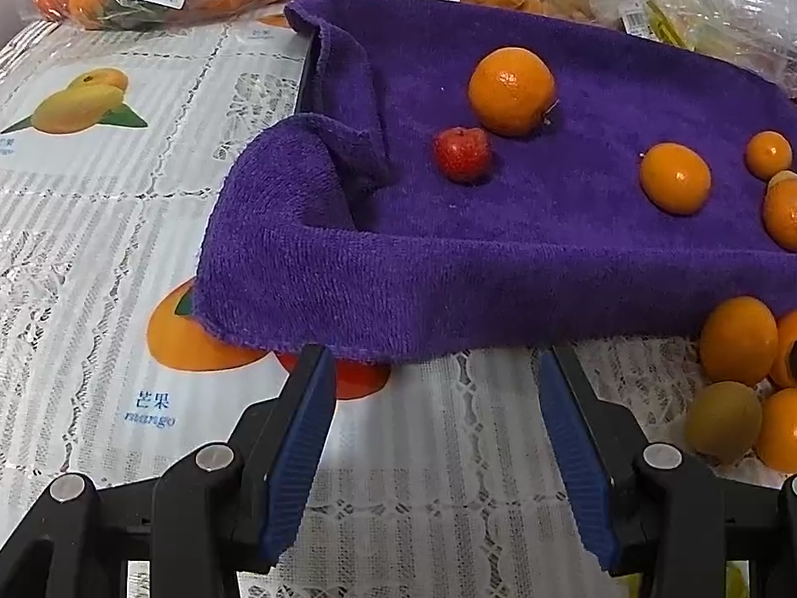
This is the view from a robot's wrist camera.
Operator: Viewing this image upside down (turned, not mirrored), which side of the yellow-green fruit seen at (70, 111) is the small red fruit seen at (462, 153) on, right or left?
Robot: left
Operator: To swap the places of the yellow-green fruit seen at (70, 111) and the small red fruit seen at (462, 153), which way in the image must the small red fruit seen at (462, 153) move, right or left?
Robot: left
